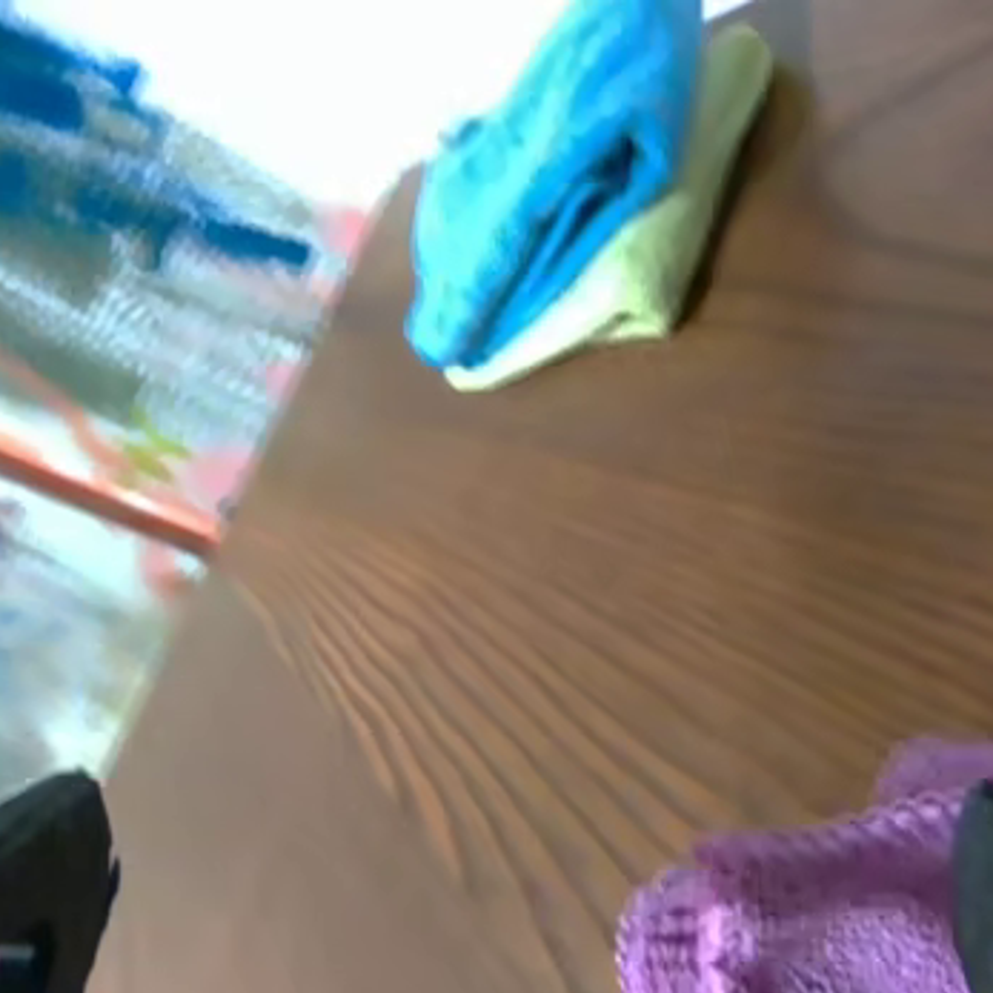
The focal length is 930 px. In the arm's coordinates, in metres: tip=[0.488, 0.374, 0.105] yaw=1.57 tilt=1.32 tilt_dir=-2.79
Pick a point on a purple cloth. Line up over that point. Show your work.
Purple cloth: pixel (788, 934)
Going straight down, the gripper lands at: (924, 964)
Gap right in the image: about -0.016 m
Gap up in the image: about 0.007 m
Image right, in the arm's axes = (cos(yaw), sin(yaw)) = (cos(1.57), sin(1.57)) = (0.001, 1.000)
Image up, in the arm's axes = (-sin(yaw), cos(yaw)) = (-1.000, 0.001)
Move = gap right * image right + gap up * image up = -0.016 * (0.001, 1.000) + 0.007 * (-1.000, 0.001) = (-0.007, -0.016) m
New position = tip + move = (0.488, 0.374) + (-0.007, -0.016) = (0.481, 0.358) m
Length of the move = sqrt((-0.007)^2 + (-0.016)^2) = 0.017 m
Lined up before the move (within 0.02 m)? 0.017 < 0.02, so yes
